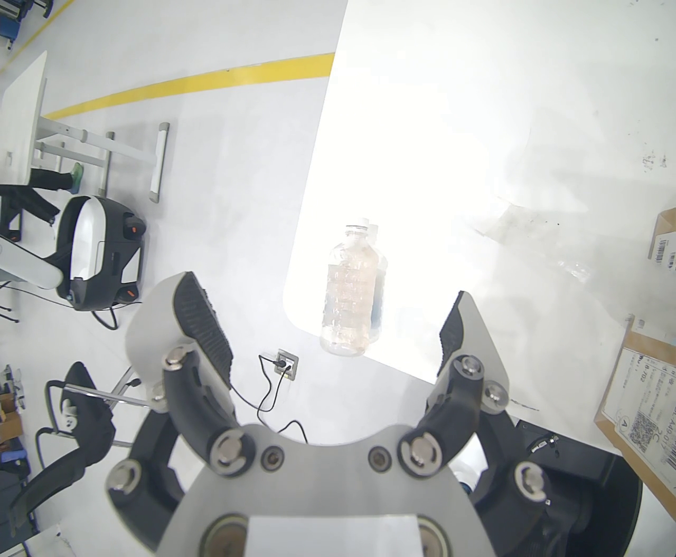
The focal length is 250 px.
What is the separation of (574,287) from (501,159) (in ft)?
0.55

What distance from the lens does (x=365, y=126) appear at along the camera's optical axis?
0.35 meters

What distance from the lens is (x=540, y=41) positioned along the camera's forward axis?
0.26 meters

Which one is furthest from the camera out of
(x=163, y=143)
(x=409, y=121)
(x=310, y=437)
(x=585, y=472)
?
(x=163, y=143)

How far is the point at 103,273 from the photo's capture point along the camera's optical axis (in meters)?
1.39

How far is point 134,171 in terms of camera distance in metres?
1.61

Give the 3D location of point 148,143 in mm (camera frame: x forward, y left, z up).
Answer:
(1548, 1160, 881)

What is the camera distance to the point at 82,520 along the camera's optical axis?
7.388 feet

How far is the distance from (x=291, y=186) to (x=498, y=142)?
3.140 feet

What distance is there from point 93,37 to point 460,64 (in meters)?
3.36

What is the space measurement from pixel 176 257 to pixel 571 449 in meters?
1.82

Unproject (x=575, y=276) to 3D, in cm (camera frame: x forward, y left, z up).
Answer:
(26.1, -26.9, 0.6)

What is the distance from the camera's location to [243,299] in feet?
4.13

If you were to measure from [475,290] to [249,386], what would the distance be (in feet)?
4.06

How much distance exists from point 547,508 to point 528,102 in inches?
34.02

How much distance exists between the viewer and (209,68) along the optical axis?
132.0 centimetres

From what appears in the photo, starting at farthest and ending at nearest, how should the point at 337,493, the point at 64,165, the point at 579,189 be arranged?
the point at 64,165, the point at 579,189, the point at 337,493

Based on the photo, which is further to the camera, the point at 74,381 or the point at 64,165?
the point at 64,165

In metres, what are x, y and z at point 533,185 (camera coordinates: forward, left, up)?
(0.275, -0.231, 0.109)

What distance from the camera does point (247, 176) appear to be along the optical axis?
1.23 m

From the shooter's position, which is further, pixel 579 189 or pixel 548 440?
pixel 548 440

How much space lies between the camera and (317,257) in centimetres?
39.8

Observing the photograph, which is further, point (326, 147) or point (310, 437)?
point (310, 437)
